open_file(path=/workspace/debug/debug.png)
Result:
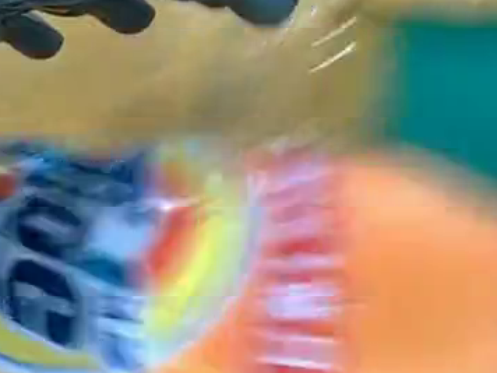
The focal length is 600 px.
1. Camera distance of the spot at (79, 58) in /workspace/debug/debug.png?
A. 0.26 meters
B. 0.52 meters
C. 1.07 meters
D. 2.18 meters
A
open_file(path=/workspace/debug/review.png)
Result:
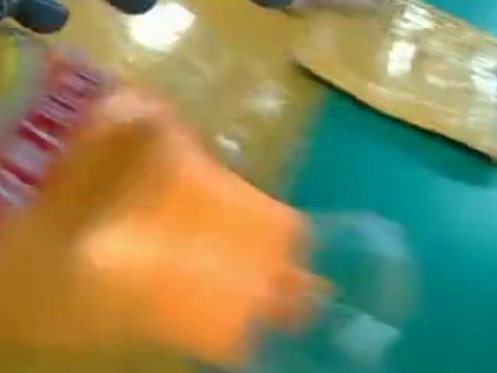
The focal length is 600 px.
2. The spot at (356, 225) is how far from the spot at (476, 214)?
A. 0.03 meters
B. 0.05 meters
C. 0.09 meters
B
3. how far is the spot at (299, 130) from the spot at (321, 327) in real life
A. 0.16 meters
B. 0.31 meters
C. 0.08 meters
C
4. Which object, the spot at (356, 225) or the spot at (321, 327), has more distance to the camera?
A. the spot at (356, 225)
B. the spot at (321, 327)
A
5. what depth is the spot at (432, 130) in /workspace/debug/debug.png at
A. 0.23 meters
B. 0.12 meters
A
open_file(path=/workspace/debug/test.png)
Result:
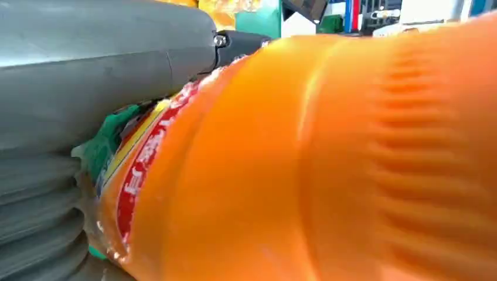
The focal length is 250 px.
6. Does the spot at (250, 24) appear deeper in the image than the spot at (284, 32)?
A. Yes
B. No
B
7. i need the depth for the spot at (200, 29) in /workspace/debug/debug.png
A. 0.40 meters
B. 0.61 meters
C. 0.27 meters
C
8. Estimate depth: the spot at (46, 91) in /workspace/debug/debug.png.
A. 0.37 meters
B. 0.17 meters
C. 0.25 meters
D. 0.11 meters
C
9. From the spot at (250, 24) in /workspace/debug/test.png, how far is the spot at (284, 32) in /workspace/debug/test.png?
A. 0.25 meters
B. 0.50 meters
A
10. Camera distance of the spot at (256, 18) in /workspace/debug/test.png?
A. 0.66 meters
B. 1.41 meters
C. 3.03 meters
A
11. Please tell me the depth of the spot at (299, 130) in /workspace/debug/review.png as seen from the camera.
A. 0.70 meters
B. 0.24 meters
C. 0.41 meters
B
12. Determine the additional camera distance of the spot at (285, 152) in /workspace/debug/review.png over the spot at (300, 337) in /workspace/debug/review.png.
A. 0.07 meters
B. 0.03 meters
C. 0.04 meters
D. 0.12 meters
C
